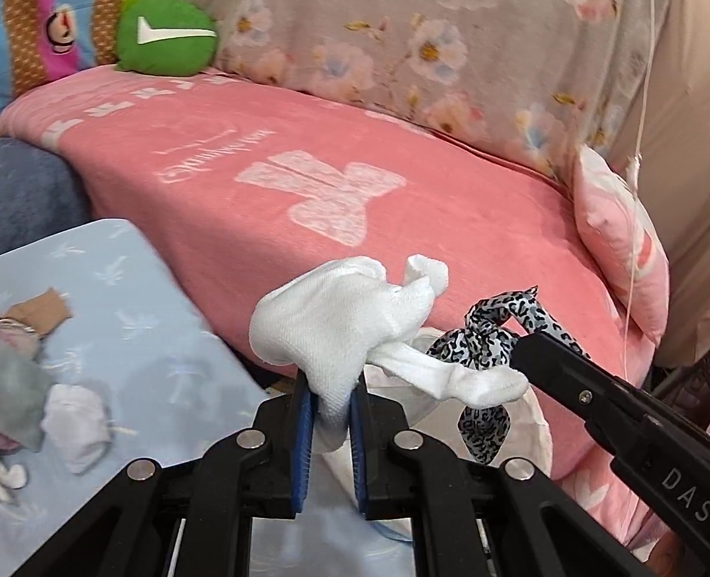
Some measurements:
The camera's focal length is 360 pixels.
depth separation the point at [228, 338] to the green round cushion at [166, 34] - 26 cm
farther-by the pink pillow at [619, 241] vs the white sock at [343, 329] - 43 cm
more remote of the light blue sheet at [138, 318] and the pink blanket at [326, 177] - the pink blanket
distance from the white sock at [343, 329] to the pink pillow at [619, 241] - 67 cm
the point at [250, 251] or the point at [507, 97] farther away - the point at [507, 97]
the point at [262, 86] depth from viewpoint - 94 cm
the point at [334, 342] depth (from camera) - 11 cm
